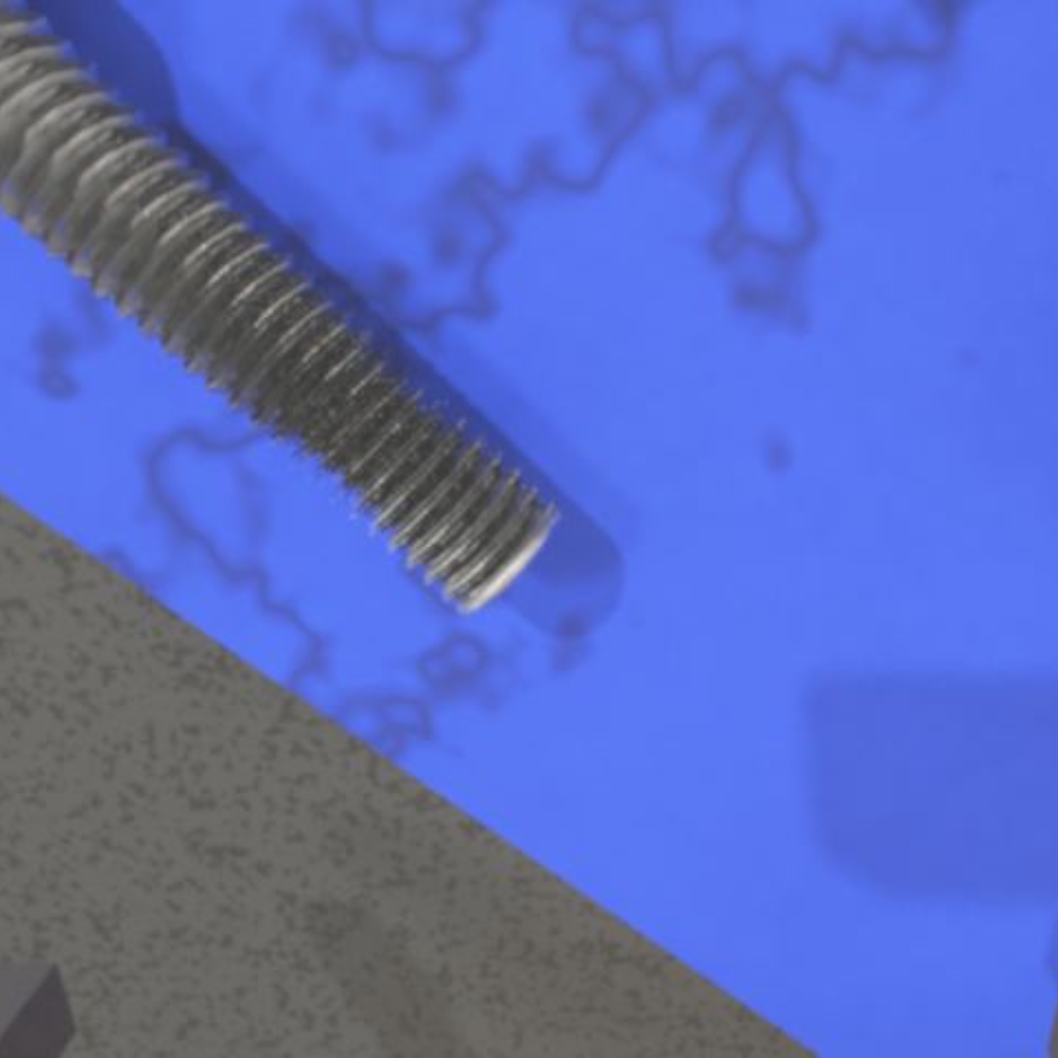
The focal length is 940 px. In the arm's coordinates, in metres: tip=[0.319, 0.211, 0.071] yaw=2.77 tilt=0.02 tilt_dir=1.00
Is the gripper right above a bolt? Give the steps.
Bolt: pixel (228, 300)
Going straight down, the gripper lands at: (590, 779)
Gap right in the image ≈ -0.031 m
Gap up in the image ≈ 0.066 m
Image right, in the arm's axes = (cos(yaw), sin(yaw)) = (cos(2.77), sin(2.77)) = (-0.932, 0.363)
Image up, in the arm's axes = (-sin(yaw), cos(yaw)) = (-0.363, -0.932)
Move = gap right × image right + gap up × image up = -0.031 × (-0.932, 0.363) + 0.066 × (-0.363, -0.932) = (0.005, -0.073) m
Target = tip + move = (0.319, 0.211) + (0.005, -0.073) = (0.324, 0.138) m
Distance to move = √(0.005² + (-0.073)²) = 0.073 m
Lined up (within 0.02 m)? 0.073 ≥ 0.02, so no
